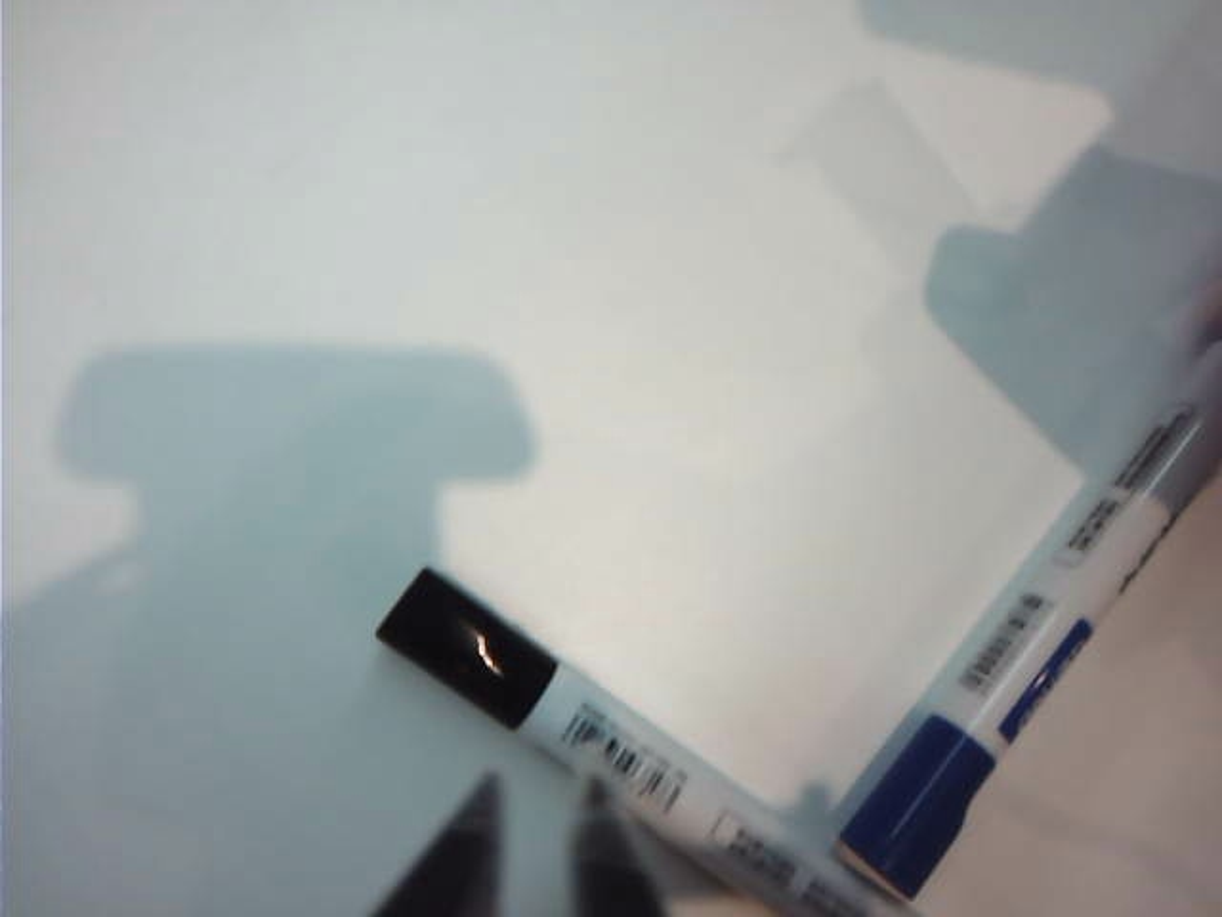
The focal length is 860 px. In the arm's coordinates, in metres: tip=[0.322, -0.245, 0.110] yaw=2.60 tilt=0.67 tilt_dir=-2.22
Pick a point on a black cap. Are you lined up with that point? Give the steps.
Black cap: at (434, 625)
Going straight down, the gripper lands at: (542, 726)
Offset right in the image ≈ -0.020 m
Offset up in the image ≈ 0.017 m
Image right, in the arm's axes = (cos(yaw), sin(yaw)) = (cos(2.60), sin(2.60)) = (-0.857, 0.516)
Image up, in the arm's axes = (-sin(yaw), cos(yaw)) = (-0.516, -0.857)
Move = offset right × image right + offset up × image up = -0.020 × (-0.857, 0.516) + 0.017 × (-0.516, -0.857) = (0.008, -0.025) m
New position = tip + move = (0.322, -0.245) + (0.008, -0.025) = (0.330, -0.270) m
Length of the move = √(0.008² + (-0.025)²) = 0.026 m
Lined up (within 0.02 m)? 0.026 ≥ 0.02, so no
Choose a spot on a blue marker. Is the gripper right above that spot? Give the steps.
Blue marker: at (909, 816)
Going straight down, the gripper lands at: (542, 726)
Offset right in the image ≈ 0.069 m
Offset up in the image ≈ -0.016 m
Image right, in the arm's axes = (cos(yaw), sin(yaw)) = (cos(2.60), sin(2.60)) = (-0.857, 0.516)
Image up, in the arm's axes = (-sin(yaw), cos(yaw)) = (-0.516, -0.857)
Move = offset right × image right + offset up × image up = 0.069 × (-0.857, 0.516) + (-0.016) × (-0.516, -0.857) = (-0.051, 0.049) m
New position = tip + move = (0.322, -0.245) + (-0.051, 0.049) = (0.271, -0.196) m
Length of the move = √((-0.051)² + 0.049²) = 0.071 m
Lined up (within 0.02 m)? 0.071 ≥ 0.02, so no
